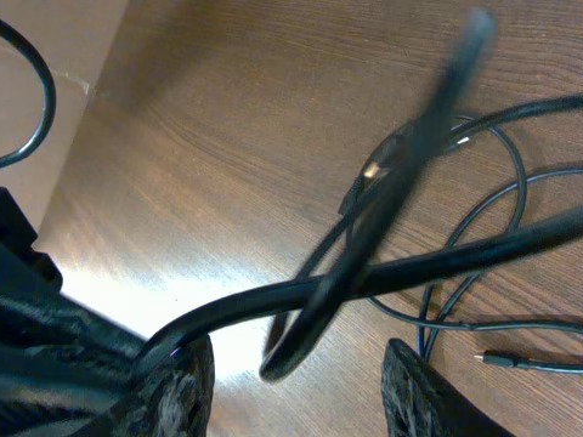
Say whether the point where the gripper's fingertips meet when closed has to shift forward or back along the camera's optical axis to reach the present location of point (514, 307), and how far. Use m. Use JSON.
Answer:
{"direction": "forward", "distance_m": 0.181}

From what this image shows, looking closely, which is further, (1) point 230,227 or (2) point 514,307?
(1) point 230,227

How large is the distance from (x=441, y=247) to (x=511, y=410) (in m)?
0.12

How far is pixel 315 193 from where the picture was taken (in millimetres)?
408

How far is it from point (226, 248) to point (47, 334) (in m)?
0.38

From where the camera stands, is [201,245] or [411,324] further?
[201,245]

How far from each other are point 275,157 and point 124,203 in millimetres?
330

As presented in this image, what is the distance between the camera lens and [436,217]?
32.3cm

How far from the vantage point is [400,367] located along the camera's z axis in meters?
0.08

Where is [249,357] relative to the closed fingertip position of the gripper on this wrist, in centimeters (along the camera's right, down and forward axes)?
(-4.7, 11.4, 32.8)

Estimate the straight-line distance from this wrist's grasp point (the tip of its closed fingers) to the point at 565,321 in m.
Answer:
0.24

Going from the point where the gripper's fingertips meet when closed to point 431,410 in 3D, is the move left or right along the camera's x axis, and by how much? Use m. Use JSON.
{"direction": "right", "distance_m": 0.021}

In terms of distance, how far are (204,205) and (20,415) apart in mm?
420

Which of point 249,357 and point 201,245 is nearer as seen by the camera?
point 249,357

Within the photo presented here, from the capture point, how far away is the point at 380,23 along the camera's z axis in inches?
15.61

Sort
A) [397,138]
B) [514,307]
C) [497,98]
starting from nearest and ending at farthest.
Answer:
[514,307] → [497,98] → [397,138]

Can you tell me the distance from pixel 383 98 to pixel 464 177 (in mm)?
116

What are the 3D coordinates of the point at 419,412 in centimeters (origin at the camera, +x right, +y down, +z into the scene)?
(2.2, 3.4, 6.8)

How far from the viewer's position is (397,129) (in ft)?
1.19

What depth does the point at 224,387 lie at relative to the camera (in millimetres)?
438

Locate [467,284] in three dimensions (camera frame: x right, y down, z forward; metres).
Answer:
(0.134, 0.050, 0.297)

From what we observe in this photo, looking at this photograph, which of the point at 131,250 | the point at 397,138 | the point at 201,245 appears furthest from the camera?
the point at 131,250

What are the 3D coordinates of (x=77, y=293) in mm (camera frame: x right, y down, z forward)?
(-379, 132, 702)

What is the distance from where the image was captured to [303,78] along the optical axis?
0.45 meters

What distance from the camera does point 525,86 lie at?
0.30m

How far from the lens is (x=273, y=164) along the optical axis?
17.87 inches

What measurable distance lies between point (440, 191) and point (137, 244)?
1.504ft
